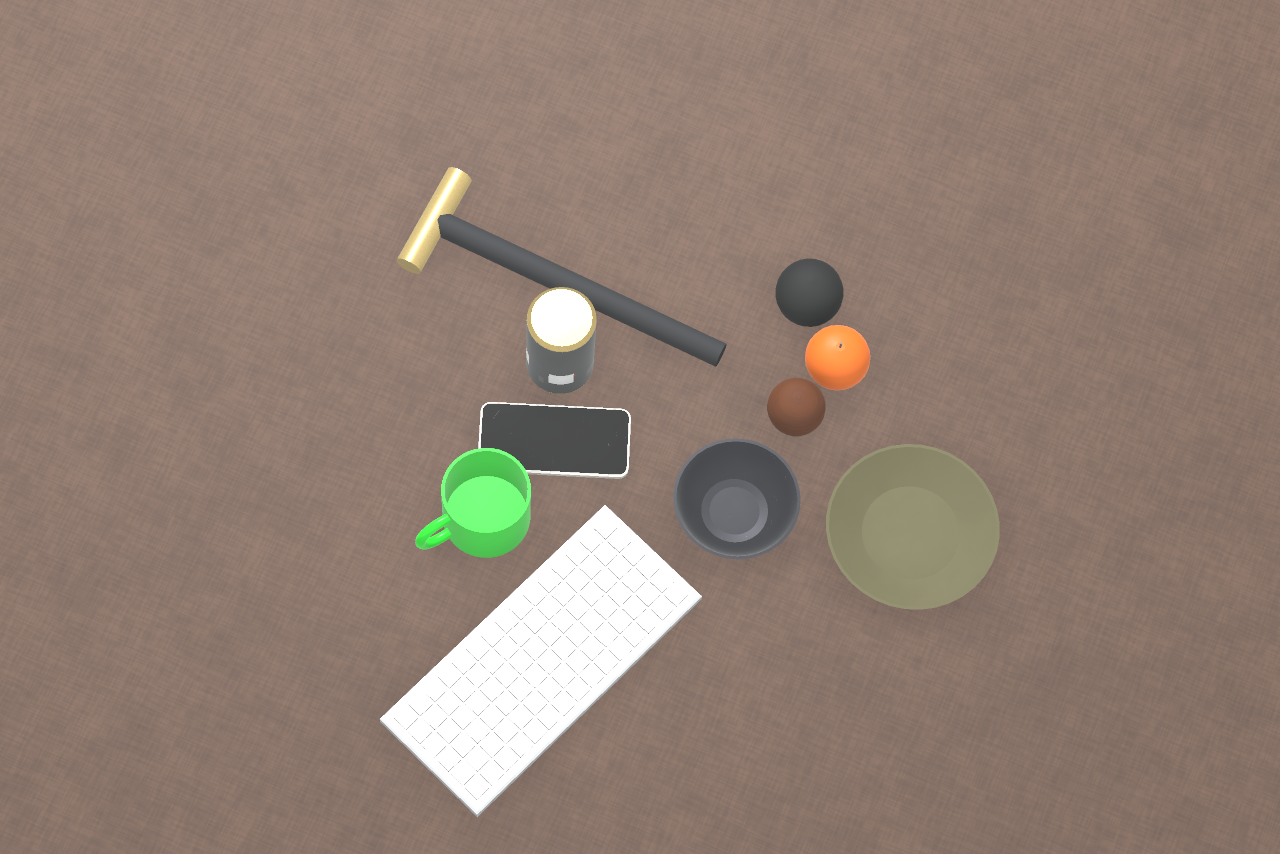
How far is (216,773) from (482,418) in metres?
0.429

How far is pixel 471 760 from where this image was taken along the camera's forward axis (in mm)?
3303

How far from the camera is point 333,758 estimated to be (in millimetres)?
3316

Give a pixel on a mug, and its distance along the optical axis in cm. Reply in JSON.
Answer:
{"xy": [482, 505], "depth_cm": 340.3}

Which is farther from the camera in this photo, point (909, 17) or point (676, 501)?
point (909, 17)

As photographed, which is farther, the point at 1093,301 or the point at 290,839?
the point at 1093,301

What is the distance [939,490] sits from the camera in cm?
342.2

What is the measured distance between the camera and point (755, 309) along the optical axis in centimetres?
348.6

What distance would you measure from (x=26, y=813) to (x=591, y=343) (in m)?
0.688

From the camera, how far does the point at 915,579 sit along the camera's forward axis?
339.3cm

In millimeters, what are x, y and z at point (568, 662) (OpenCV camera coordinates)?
(-68, 222, 3339)

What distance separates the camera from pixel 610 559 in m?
3.375

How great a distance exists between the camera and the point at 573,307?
131.84 inches

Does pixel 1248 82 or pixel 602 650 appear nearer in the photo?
pixel 602 650

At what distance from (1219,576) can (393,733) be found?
80.8 centimetres

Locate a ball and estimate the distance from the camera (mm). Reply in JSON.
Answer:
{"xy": [796, 407], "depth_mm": 3394}

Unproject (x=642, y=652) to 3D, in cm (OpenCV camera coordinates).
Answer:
(0.2, 21.4, 334.9)

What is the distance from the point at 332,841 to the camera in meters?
3.289

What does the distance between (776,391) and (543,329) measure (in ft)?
0.788
